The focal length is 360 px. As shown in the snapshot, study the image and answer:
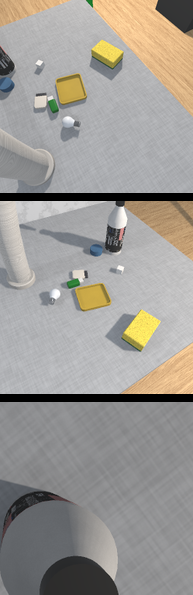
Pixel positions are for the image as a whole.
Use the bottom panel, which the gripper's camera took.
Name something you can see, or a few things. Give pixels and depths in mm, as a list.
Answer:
- bottle (52, 543): 165 mm

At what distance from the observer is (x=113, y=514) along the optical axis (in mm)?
348

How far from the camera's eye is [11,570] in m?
0.178

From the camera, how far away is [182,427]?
35.7 cm

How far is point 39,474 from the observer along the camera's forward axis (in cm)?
32.8

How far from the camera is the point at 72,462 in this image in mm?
335

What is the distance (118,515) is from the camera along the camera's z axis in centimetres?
34.9

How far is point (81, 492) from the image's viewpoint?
0.339 metres
